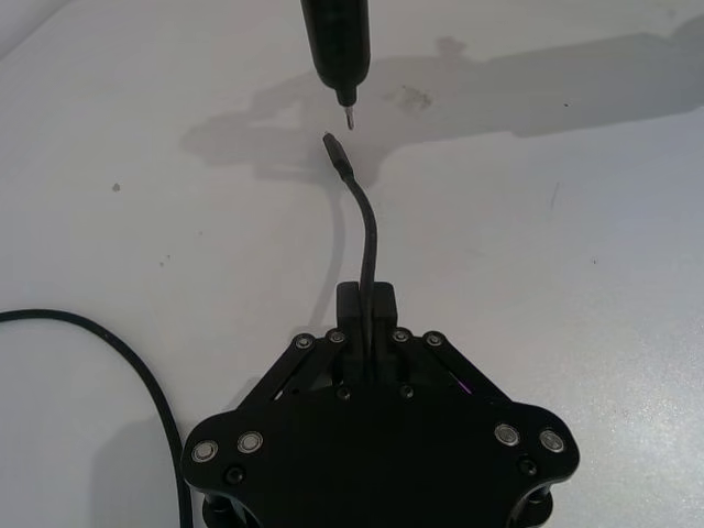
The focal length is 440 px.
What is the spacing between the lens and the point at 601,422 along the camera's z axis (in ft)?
0.692

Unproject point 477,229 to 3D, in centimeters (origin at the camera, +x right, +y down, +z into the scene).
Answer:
(7.3, -1.7, 25.7)

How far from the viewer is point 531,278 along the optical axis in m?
0.243

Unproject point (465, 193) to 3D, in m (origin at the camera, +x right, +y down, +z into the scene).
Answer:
(0.069, -0.040, 0.267)

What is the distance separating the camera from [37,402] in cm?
23.4

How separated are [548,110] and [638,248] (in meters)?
0.107

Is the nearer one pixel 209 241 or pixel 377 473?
pixel 377 473

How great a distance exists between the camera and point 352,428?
0.099 m

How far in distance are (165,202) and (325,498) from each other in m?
0.240

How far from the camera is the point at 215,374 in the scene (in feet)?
0.758

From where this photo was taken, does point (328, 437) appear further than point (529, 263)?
No

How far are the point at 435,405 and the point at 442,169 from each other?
195 millimetres

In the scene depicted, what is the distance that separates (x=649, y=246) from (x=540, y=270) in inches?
2.56

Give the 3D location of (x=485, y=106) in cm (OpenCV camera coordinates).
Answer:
(8.9, -10.2, 29.2)

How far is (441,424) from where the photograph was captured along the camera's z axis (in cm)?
10.0

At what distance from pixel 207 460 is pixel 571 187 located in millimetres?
254

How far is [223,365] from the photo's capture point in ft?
0.764

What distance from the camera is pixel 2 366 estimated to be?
0.789ft

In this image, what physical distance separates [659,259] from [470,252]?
0.106 metres

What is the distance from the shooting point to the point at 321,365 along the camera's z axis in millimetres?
132
